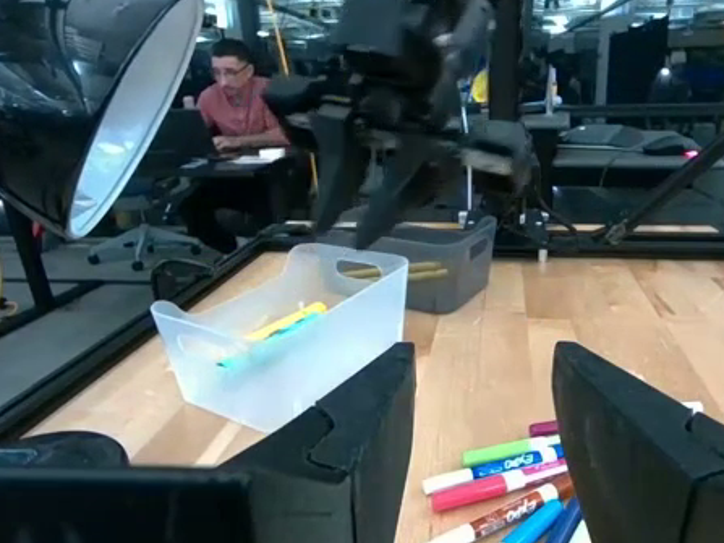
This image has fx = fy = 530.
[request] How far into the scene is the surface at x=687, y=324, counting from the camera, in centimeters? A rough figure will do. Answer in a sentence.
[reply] It's 50 cm away.
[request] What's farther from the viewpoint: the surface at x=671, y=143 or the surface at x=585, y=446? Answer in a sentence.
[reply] It would be the surface at x=671, y=143.
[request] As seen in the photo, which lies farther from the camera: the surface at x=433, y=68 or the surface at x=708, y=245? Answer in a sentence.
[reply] It's the surface at x=708, y=245.
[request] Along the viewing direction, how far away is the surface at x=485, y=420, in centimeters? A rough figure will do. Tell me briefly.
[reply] About 39 cm.
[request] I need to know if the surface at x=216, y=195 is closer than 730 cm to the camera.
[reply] Yes
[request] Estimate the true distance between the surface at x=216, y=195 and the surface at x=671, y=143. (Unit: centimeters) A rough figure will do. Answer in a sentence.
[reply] It's about 240 cm.
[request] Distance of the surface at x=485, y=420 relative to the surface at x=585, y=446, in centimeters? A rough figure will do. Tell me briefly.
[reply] roughly 32 cm
